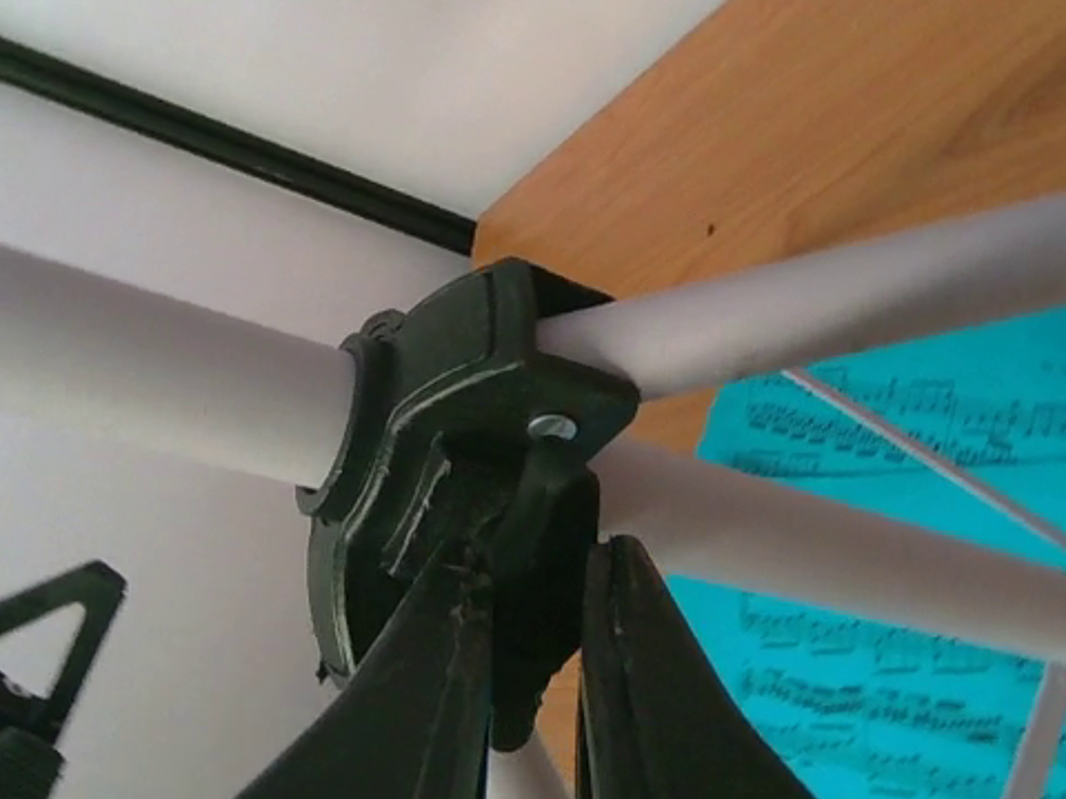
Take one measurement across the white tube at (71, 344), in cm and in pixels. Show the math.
Actual size: about 1.8 cm
Endpoints: (48, 419), (92, 277)
Apparent size = sqrt((92 - 48)^2 + (419 - 277)^2) = 149 px
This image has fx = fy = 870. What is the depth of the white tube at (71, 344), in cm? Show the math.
Depth = focal length * actual size / apparent size = 870 * 1.8 / 149 = 10.5 cm
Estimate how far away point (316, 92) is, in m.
0.736
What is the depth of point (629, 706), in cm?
6.2
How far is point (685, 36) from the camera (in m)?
0.608
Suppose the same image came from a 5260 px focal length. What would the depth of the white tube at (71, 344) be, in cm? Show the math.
Depth = focal length * actual size / apparent size = 5260 * 1.8 / 149 = 63.5 cm
